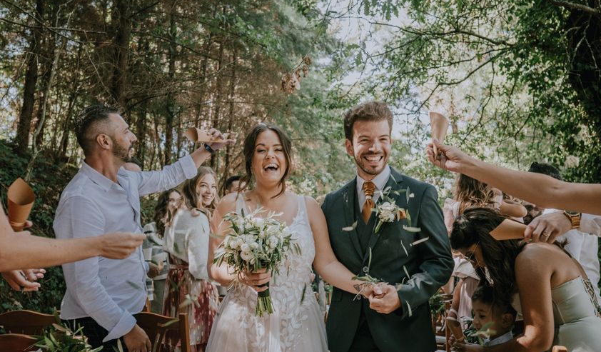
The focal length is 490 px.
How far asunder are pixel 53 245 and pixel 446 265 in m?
1.95

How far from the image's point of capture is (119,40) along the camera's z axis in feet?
30.4

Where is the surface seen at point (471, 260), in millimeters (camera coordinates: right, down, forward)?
(1047, 516, 2988)

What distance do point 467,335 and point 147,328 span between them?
191cm

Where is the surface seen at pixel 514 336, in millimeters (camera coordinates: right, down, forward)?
(1195, 895, 2716)

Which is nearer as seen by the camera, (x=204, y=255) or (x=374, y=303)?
(x=374, y=303)

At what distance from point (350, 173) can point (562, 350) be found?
15507mm

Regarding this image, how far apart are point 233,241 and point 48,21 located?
780 centimetres

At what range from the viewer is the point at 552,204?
2043mm

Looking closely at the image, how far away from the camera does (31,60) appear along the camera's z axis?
8848 millimetres

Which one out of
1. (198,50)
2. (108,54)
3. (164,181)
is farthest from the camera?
(198,50)

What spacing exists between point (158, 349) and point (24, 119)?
7.92 meters

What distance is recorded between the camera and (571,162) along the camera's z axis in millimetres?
9127

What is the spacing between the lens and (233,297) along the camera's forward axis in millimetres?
2922

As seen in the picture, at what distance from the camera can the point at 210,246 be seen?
3.00 metres

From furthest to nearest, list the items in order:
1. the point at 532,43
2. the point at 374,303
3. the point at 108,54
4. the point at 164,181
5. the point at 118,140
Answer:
the point at 108,54
the point at 532,43
the point at 164,181
the point at 118,140
the point at 374,303

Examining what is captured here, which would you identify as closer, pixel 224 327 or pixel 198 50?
pixel 224 327

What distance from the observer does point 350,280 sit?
106 inches

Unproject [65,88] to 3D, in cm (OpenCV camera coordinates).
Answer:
(-453, -169, 934)

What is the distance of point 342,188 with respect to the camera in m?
3.14

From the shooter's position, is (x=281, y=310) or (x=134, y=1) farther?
(x=134, y=1)

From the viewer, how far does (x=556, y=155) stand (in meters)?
7.73

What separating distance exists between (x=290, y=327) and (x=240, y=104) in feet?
32.1
